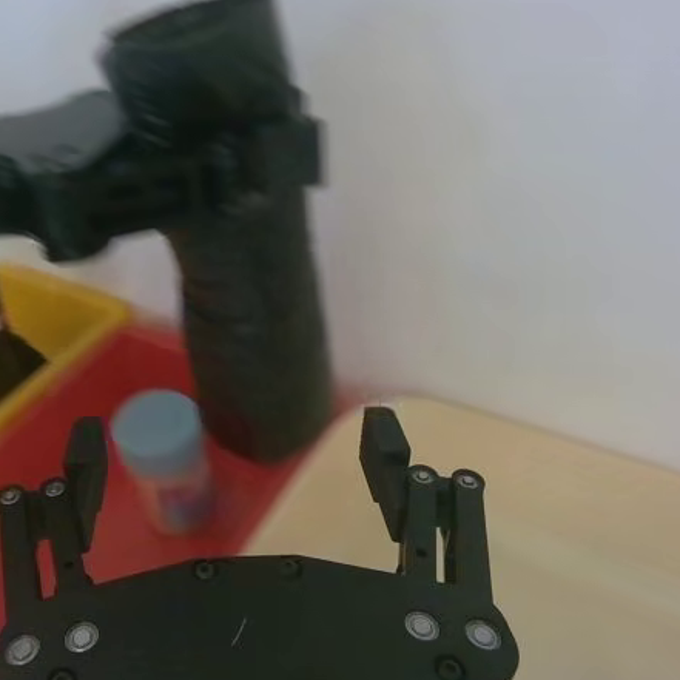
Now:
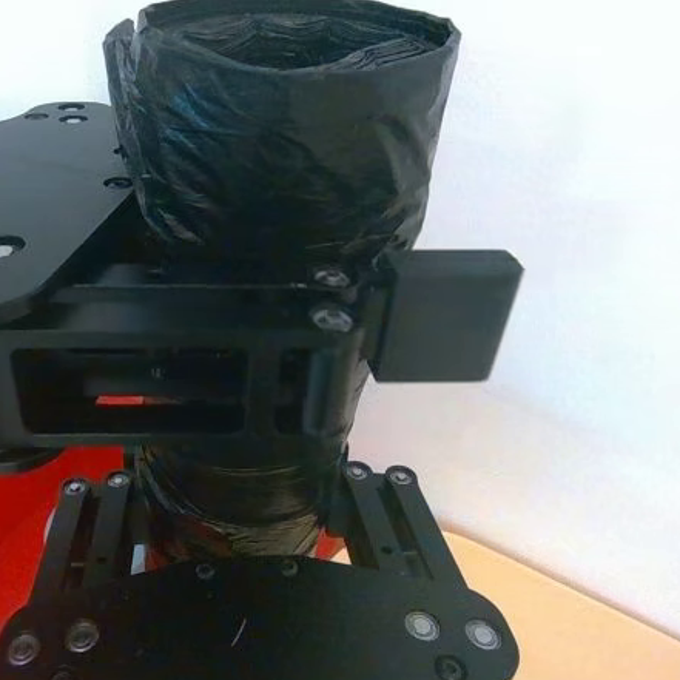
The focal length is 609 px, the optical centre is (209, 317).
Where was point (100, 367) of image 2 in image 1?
[122, 211]
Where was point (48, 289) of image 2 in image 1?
[92, 170]
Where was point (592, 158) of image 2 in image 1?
[469, 83]
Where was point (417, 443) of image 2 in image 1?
[397, 335]
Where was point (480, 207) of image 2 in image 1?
[403, 134]
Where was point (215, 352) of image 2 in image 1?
[177, 195]
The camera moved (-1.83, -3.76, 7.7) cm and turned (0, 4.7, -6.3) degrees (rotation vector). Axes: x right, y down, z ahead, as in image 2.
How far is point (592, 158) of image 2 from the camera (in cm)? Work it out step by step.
Match in image 1: (469, 83)
Lens distortion: small
Corrected for the turn = (469, 83) rotated by (0, -4.7, 6.3) degrees = (435, 117)
Shift in x = 435 - 592 = -157 px
Pixels from centre = 435 - 209 = 226 px
Depth = (focal length * move right - pixels from centre * move ahead) / shift = (609 * (-1.83) - 226 * 7.7) / (-157) = (-1114.47 - 1740.2) / (-157) = -2854.67 / (-157) = 18.2 cm
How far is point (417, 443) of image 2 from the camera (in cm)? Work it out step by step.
Match in image 1: (397, 335)
Lens distortion: small
Corrected for the turn = (397, 335) rotated by (0, -4.7, 6.3) degrees = (341, 352)
Shift in y = 352 - 443 = -91 px
Pixels from centre = 352 - 317 = 35 px
Depth = (focal length * move down - pixels from centre * move ahead) / shift = (609 * (-3.76) - 35 * 7.7) / (-91) = (-2289.84 - 269.5) / (-91) = -2559.34 / (-91) = 28.1 cm
